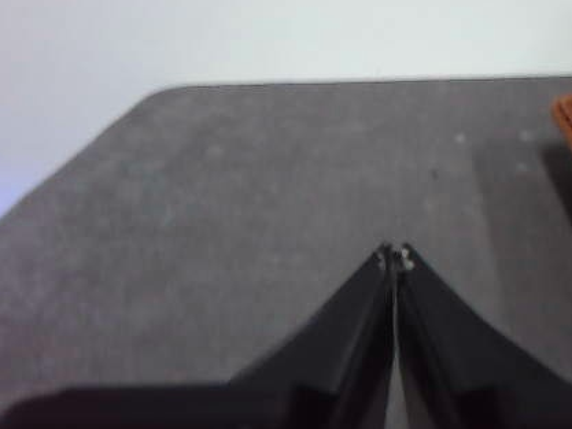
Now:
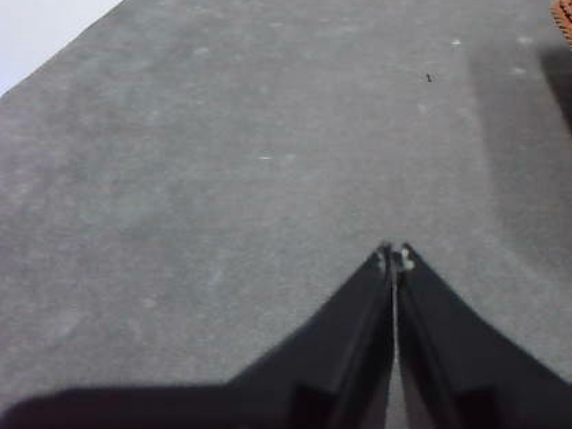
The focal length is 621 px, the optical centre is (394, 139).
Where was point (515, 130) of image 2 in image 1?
[519, 229]
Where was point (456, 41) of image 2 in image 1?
[460, 138]
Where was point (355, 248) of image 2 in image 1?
hidden
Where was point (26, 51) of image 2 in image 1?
[44, 149]
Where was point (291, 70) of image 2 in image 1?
[301, 169]
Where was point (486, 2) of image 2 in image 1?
[488, 98]
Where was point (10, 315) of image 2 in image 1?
hidden
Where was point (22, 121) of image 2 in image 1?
[40, 223]
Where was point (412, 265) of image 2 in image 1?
on the gripper
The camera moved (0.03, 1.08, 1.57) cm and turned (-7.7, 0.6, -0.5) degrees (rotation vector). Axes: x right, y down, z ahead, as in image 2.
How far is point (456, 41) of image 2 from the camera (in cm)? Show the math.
Match in image 1: (460, 138)
Lens distortion: small
With the camera's turn undone = (460, 138) rotated by (7.7, -0.6, 0.5) degrees = (454, 55)
Shift in y = 55 - 41 = 14 px
Pixels from centre = 55 - 139 = -84 px
Depth = (focal length * move down - pixels from centre * move ahead) / shift = (621 * 1.08 - (-84) * 1.57) / 14 = (670.68 - (-131.88)) / 14 = 802.56 / 14 = 57.3 cm
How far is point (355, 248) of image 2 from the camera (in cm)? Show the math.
Match in image 1: hidden, so can't triangulate
Depth by eye ~ 33.1 cm
